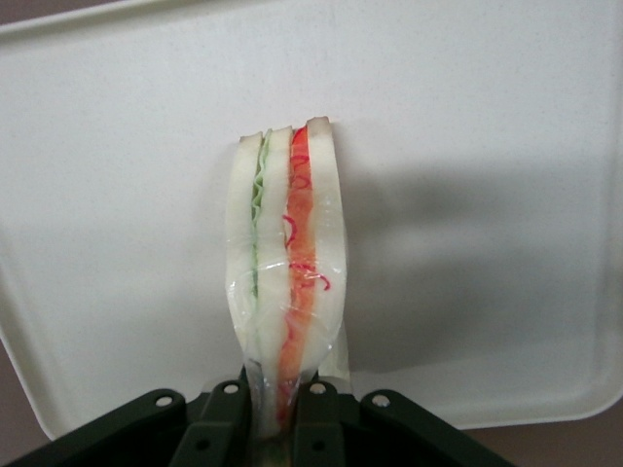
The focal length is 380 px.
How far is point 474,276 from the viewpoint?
21.8 cm

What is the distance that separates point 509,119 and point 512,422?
0.632ft

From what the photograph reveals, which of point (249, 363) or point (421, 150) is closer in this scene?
point (249, 363)

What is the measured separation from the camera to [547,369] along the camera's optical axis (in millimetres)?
233

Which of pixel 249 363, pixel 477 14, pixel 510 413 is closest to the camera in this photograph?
pixel 249 363

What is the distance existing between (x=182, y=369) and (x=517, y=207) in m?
0.23

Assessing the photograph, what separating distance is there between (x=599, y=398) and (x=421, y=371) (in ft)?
0.37

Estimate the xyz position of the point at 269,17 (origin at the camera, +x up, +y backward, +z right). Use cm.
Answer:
(10.8, -18.4, -2.2)

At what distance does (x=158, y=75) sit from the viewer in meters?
0.19

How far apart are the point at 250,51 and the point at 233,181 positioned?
0.07 metres

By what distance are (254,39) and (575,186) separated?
18.4 centimetres

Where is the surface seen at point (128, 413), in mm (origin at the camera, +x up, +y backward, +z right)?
(-49, -105, -52)

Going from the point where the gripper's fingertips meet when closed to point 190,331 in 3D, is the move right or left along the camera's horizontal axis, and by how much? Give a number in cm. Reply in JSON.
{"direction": "left", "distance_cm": 6.6}

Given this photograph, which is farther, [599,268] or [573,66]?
[599,268]

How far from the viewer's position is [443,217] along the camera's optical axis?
208 millimetres

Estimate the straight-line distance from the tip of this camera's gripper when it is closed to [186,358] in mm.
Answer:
111

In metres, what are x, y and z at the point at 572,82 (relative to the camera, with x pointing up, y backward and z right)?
(0.077, -0.185, 0.127)

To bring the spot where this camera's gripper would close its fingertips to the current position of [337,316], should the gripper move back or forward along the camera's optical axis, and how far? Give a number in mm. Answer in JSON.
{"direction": "back", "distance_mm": 28}

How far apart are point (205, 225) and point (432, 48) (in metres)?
0.15

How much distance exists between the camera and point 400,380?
0.24 m

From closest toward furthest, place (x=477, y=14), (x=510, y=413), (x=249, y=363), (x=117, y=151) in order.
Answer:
(x=249, y=363)
(x=477, y=14)
(x=117, y=151)
(x=510, y=413)

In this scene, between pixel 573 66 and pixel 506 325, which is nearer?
pixel 573 66

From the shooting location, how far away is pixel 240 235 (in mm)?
148

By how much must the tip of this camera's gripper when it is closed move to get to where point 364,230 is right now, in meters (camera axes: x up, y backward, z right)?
(0.057, -0.049, 0.040)

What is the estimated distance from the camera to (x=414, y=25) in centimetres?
18.1

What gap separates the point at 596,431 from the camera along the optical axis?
24.6cm

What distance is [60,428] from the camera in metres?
0.26
